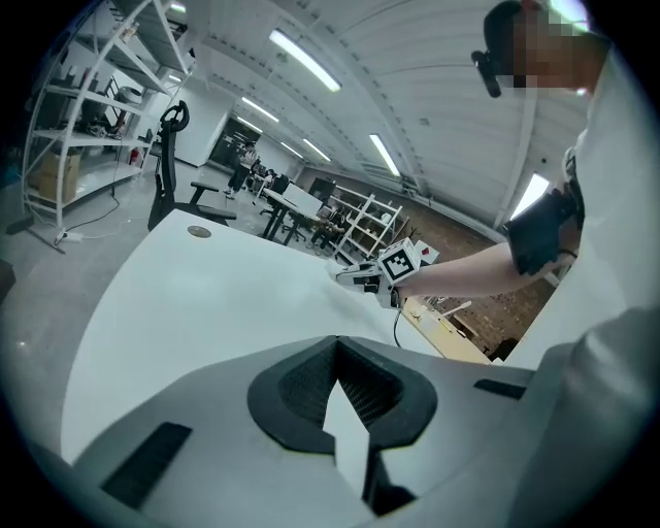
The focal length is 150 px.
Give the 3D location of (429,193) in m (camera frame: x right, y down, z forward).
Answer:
(2.538, -1.815, 3.542)

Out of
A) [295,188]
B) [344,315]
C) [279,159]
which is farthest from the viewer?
[279,159]

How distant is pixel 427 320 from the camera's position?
600 mm

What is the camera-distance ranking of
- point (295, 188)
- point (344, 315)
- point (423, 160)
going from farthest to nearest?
point (423, 160), point (295, 188), point (344, 315)

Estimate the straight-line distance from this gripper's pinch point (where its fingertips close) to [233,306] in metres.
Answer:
0.185

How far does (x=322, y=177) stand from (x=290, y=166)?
137.0 cm

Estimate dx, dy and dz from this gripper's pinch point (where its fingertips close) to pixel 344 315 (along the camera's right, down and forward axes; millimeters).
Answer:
(21, 79, 266)

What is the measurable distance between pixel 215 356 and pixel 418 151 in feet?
11.825

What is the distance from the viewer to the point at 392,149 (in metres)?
2.837

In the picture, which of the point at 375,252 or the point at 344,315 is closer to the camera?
the point at 344,315

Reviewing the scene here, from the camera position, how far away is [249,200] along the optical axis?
407.2 cm

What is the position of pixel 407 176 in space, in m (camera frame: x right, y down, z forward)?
(1.918, -2.196, 3.501)

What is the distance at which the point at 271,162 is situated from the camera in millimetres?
5041

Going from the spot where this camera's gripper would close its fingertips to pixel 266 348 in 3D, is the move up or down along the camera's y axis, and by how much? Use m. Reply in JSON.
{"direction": "down", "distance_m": 0.062}

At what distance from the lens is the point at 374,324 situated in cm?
42.0

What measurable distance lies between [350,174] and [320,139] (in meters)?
1.567

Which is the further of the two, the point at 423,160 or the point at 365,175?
the point at 365,175

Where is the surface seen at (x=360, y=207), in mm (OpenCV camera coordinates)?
(803, -1606, 4431)

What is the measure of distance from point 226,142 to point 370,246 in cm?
699.5

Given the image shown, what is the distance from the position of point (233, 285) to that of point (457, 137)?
9.548ft

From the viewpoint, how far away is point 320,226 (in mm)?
3345

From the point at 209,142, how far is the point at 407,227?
24.273 ft

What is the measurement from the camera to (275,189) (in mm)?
3468

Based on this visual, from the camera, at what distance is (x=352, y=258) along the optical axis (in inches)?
167.21

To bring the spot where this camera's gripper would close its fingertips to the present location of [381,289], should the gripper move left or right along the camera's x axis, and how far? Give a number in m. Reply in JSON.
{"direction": "right", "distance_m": 0.101}

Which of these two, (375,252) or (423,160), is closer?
(423,160)

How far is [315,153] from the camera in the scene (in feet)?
15.963
